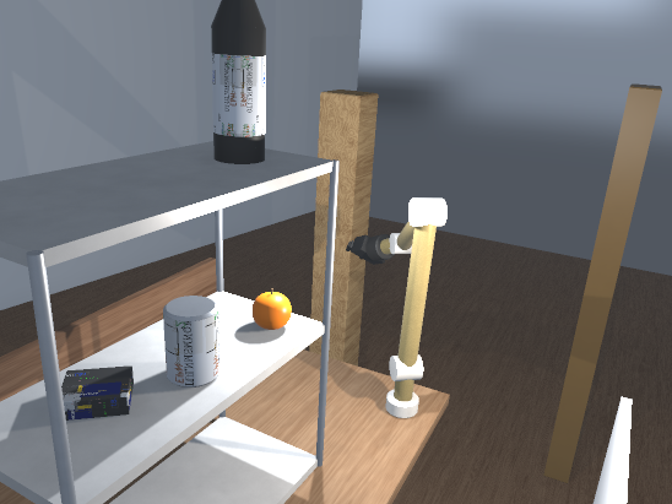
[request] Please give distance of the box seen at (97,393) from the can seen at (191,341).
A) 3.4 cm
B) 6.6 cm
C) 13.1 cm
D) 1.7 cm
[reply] C) 13.1 cm
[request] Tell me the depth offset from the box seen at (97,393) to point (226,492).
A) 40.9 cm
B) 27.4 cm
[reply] B) 27.4 cm
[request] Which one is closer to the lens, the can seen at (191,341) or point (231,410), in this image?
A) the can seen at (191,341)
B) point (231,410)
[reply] A) the can seen at (191,341)
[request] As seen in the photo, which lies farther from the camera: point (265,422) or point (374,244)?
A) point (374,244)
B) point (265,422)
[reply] A) point (374,244)
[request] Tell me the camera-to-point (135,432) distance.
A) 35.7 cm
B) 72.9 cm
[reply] B) 72.9 cm
